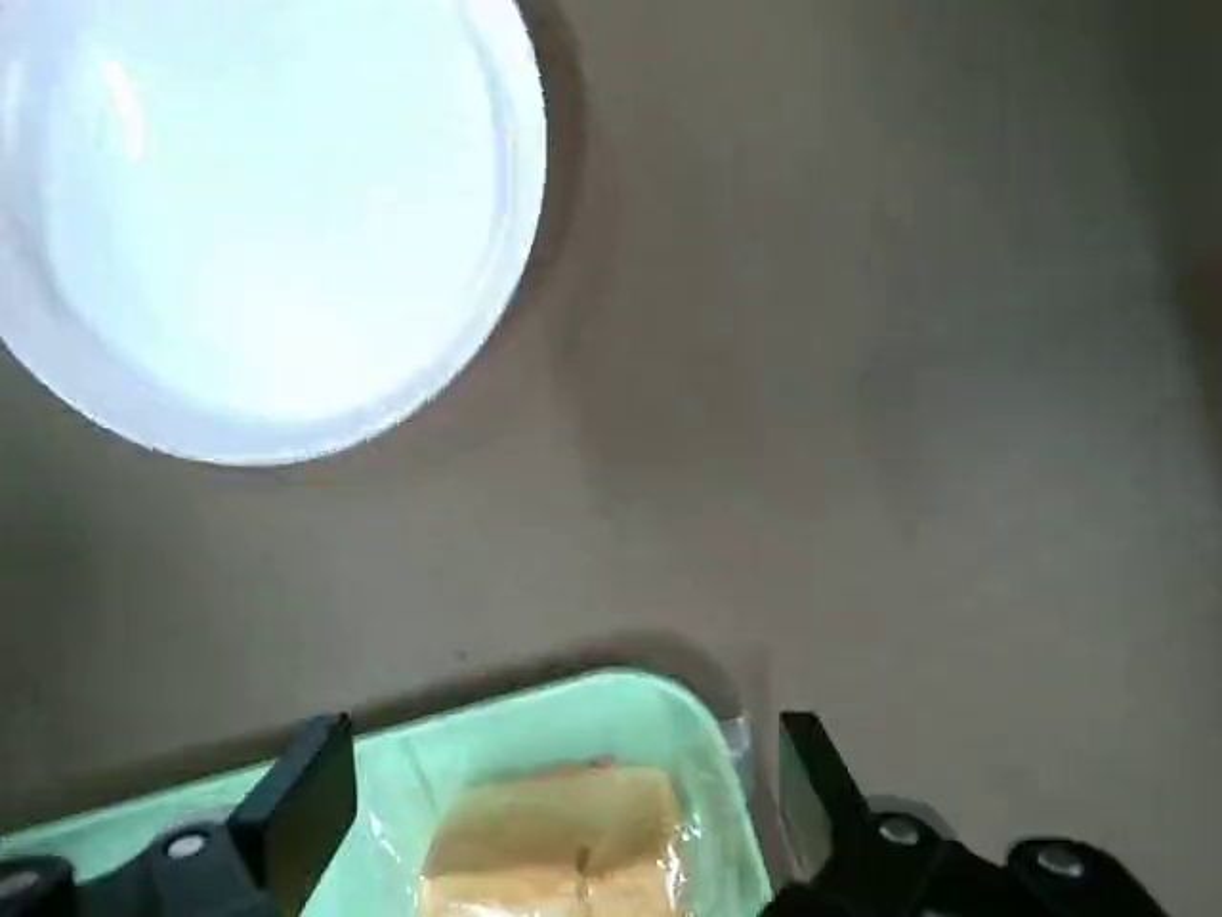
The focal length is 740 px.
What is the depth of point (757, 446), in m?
0.233
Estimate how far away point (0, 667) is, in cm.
24.8
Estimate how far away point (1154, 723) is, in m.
0.236
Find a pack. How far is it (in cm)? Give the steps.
Location: (554, 839)
Opposite edges: (434, 840), (688, 840)
Size in the image = 688 − 434 = 254 px
Physical size ≈ 7.8 cm
Depth = focal length × physical size ÷ size in the image = 740 × 7.8 ÷ 254 = 22.7 cm
